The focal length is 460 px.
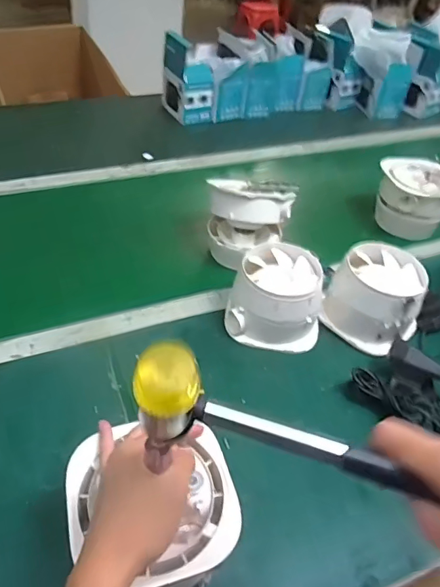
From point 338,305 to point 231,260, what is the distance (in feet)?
0.643

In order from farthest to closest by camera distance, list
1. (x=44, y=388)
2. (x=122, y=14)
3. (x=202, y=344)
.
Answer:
1. (x=122, y=14)
2. (x=202, y=344)
3. (x=44, y=388)

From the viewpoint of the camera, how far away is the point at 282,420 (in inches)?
23.08

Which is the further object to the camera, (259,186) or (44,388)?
(259,186)

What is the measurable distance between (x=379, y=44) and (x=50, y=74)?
1.159 metres

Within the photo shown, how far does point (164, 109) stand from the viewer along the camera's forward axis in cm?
116.3

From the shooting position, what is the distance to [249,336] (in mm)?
664

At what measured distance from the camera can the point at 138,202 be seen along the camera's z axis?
2.865ft

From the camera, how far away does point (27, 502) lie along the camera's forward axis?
478 mm

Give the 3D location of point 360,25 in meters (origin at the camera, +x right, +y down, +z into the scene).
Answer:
(0.368, -0.702, 1.189)

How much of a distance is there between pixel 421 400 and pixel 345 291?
17.0 centimetres

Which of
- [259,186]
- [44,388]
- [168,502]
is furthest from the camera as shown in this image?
[259,186]

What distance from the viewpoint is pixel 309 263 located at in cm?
67.6

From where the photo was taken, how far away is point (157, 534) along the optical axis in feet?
1.080

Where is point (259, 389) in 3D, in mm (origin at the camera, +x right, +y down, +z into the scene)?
(51, 125, 611)

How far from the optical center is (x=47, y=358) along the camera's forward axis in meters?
0.609

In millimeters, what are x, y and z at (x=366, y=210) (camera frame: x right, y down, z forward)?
(311, -177, 989)

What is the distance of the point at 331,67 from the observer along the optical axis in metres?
1.214

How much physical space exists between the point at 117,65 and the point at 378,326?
7.190ft

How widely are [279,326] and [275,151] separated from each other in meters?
0.589

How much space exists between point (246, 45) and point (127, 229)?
1.961ft

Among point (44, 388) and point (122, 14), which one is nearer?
point (44, 388)

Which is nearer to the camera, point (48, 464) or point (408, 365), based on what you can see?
point (48, 464)
